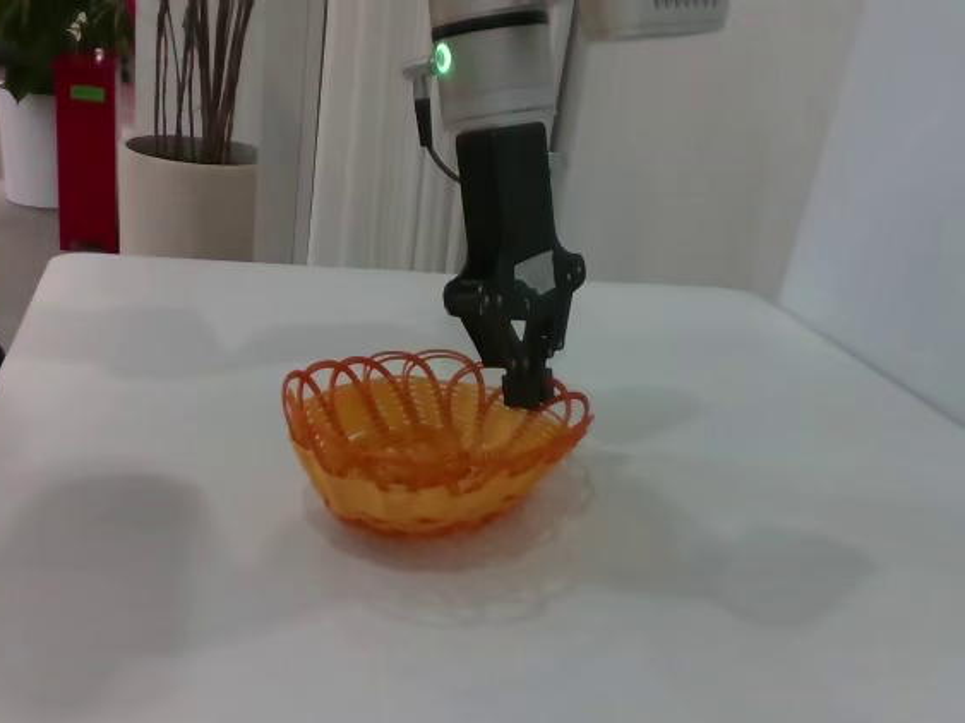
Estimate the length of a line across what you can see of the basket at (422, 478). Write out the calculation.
Physical span ≈ 12.8 cm
Opposite edges: (293, 443), (576, 443)
Span in pixels = 576 - 293 = 283 px
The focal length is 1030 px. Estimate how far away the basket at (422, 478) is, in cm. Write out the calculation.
Depth = focal length * physical span / span in pixels = 1030 * 12.8 / 283 = 46.6 cm
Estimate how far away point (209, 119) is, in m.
2.704
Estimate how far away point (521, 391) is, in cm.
50.0
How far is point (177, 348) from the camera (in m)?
0.649
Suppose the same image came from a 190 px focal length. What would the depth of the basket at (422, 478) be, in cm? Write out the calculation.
Depth = focal length * physical span / span in pixels = 190 * 12.8 / 283 = 8.6 cm
